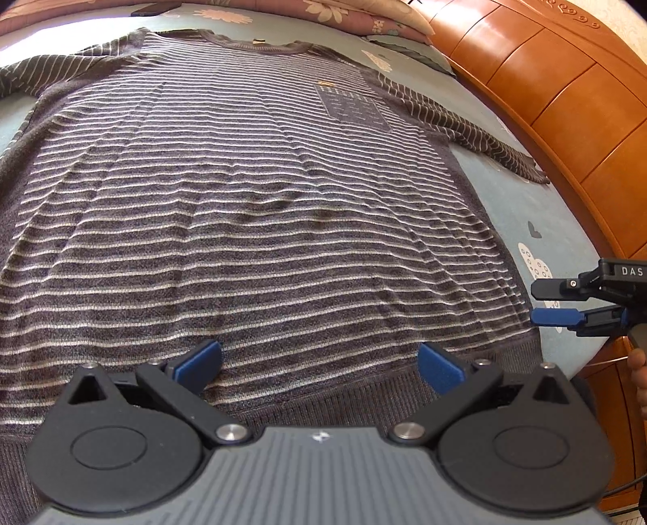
Depth check: is the sweater near <251, 210> in front of the bed near <538, 201> from the camera's point of view?
A. No
B. Yes
B. Yes
Calculate the distance from the point at <292, 172> to the sweater near <251, 210>.
A. 12.0 cm
B. 2.7 cm
C. 5.7 cm
D. 25.2 cm
C. 5.7 cm
Work out whether the point at <239, 69> or the point at <451, 130> is the more distant one.
A. the point at <239, 69>
B. the point at <451, 130>
B. the point at <451, 130>
Is the point at <292, 172> farther from the camera than the point at <467, 227>, or is it the other way around?
A. the point at <467, 227>
B. the point at <292, 172>
A. the point at <467, 227>
Tell me: the point at <248, 251> or the point at <381, 93>, which is nearer the camera?
A. the point at <381, 93>
B. the point at <248, 251>
B. the point at <248, 251>
How far is the bed near <538, 201> located from the point at <381, 93>?
A. 38.0 cm
B. 142.9 cm
C. 73.7 cm
D. 277.0 cm
A. 38.0 cm
distance camera the point at <299, 50>
A. 153.2 cm
B. 42.3 cm
C. 65.0 cm
D. 99.8 cm
B. 42.3 cm
how far between the point at <299, 50> and the point at <467, 227>
A. 41.3 cm
B. 62.7 cm
A. 41.3 cm
